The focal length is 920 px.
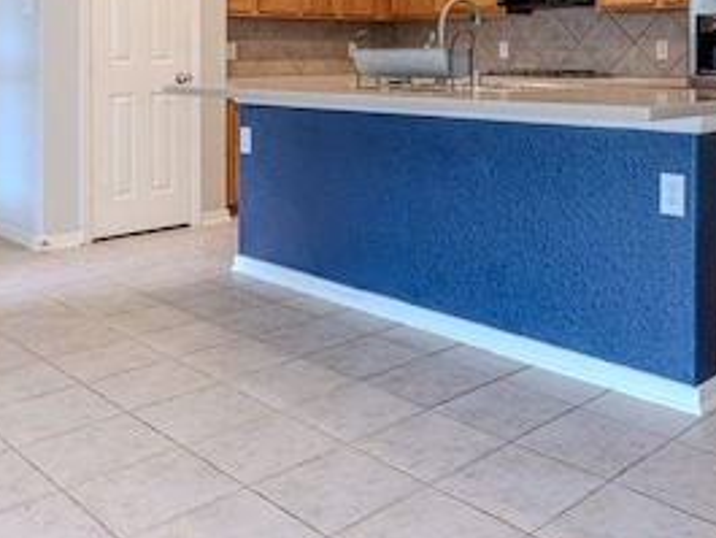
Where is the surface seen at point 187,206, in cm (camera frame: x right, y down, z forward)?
(-106, -41, 594)

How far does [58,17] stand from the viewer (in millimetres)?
5146

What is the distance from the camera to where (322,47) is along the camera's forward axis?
7132mm

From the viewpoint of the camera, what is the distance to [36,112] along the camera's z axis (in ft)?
17.3

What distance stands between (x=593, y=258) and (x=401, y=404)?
0.77 metres

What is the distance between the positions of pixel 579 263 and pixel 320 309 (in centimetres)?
133

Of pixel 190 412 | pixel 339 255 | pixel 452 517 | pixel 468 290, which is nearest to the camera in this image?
pixel 452 517

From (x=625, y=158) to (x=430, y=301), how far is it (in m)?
1.09

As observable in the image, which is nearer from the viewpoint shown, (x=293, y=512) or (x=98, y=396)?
(x=293, y=512)

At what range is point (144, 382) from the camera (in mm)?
3165

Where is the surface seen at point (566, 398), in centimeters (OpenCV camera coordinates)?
(66, 40, 289)

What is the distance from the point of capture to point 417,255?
143 inches

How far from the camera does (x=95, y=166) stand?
17.9 feet

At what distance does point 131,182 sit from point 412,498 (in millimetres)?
3798

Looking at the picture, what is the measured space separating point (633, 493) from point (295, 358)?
1424 millimetres

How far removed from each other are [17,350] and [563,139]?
2.12 m

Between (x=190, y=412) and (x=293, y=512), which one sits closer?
(x=293, y=512)

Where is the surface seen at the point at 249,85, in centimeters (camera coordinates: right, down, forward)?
(-48, -84, 416)

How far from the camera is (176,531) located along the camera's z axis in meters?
2.20

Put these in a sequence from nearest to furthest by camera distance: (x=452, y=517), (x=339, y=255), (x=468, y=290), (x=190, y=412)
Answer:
(x=452, y=517)
(x=190, y=412)
(x=468, y=290)
(x=339, y=255)

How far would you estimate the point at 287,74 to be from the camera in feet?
22.6

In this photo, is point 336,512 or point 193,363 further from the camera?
point 193,363

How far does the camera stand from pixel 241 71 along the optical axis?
6.68 meters
